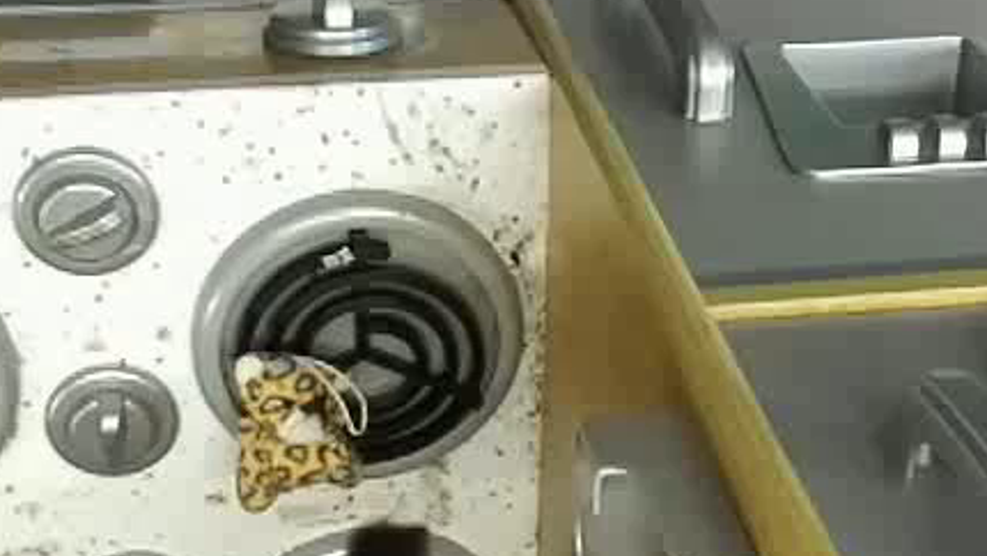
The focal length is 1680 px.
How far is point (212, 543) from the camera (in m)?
0.732
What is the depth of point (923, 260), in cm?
50.5
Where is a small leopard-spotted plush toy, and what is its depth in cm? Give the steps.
Position in the image: (297, 394)
Endpoints: (295, 356), (298, 487)
Apparent span = √((298 - 295)² + (487 - 356)²) = 131 px
Physical span ≈ 5.7 cm
Distance from the camera = focal length × physical span / apparent span = 1680 × 5.7 / 131 = 73.1 cm
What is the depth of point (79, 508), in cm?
71.2
